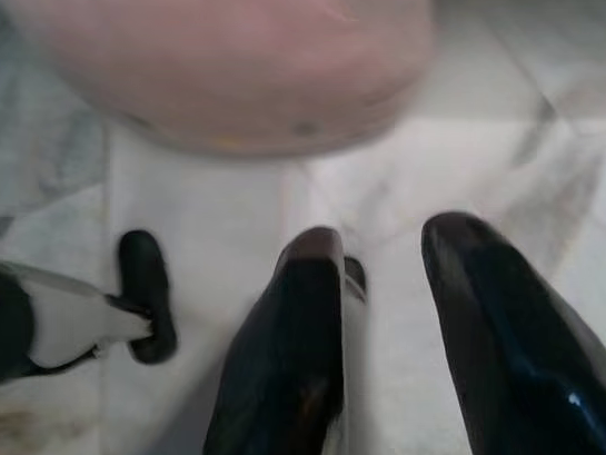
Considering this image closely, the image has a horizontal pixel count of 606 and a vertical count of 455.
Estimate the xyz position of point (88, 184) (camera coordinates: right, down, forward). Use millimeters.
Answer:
(-318, -66, 674)

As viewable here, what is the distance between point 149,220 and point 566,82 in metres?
0.611

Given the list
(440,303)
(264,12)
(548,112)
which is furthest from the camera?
(548,112)

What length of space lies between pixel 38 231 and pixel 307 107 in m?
0.501

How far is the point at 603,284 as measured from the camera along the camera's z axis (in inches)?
23.11

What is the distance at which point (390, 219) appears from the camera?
61.7 centimetres

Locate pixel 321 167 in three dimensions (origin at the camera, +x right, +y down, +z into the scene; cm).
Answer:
(2.6, -8.5, 62.4)

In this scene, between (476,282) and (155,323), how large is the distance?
2.026ft

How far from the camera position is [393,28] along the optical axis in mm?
352

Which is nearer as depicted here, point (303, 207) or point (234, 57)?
point (234, 57)

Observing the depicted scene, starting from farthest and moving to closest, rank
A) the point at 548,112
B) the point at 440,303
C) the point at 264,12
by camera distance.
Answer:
the point at 548,112
the point at 264,12
the point at 440,303

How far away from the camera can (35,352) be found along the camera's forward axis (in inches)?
14.22

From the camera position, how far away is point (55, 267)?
2.268 feet

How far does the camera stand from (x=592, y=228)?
584mm

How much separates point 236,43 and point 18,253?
54.9 cm

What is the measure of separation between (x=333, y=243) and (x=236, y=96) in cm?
33.7

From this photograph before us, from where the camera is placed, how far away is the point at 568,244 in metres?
0.589

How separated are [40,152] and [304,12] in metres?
0.537

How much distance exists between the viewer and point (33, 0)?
1.119 ft

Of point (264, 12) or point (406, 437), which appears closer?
point (264, 12)

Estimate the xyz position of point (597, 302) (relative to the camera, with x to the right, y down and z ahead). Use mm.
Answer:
(397, 100, 590)

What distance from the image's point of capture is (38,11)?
347 millimetres
